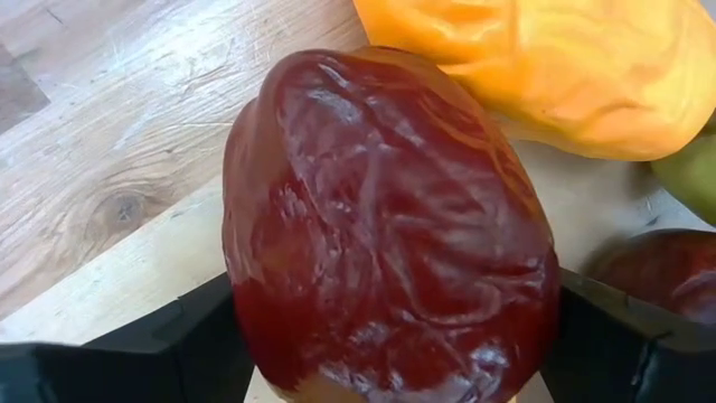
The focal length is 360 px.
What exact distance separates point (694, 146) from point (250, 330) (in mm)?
151

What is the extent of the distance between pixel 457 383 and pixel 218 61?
0.112 meters

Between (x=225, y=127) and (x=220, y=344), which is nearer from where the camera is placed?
(x=220, y=344)

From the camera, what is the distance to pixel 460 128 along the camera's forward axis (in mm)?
68

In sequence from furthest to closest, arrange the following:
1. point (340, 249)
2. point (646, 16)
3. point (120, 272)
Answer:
point (120, 272)
point (646, 16)
point (340, 249)

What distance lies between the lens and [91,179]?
111 mm

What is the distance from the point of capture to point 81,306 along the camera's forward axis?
0.380 feet

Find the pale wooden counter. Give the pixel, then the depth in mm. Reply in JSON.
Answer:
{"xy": [101, 146], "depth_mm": 111}

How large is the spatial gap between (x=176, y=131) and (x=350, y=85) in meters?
0.075

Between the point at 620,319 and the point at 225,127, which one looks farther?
the point at 225,127

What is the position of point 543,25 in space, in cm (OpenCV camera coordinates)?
(4.4, -4.4, 8.7)

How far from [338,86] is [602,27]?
7.3cm

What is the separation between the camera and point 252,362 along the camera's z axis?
0.285 ft

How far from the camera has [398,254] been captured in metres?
0.063

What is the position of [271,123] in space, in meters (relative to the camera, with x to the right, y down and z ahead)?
(-0.017, -0.015, 0.067)

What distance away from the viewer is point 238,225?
0.242 feet

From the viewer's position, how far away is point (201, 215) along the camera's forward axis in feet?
0.395

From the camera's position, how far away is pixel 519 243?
0.066 metres
